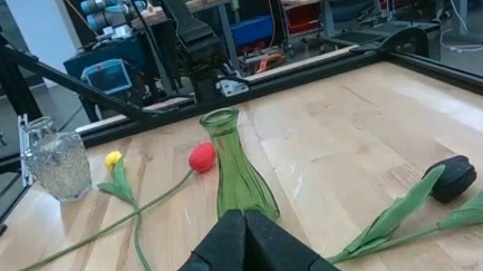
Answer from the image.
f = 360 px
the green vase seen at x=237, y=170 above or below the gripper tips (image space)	above
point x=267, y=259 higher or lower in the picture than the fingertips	lower
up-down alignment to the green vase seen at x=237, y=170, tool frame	72 millimetres down
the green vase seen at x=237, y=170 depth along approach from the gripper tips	217 millimetres
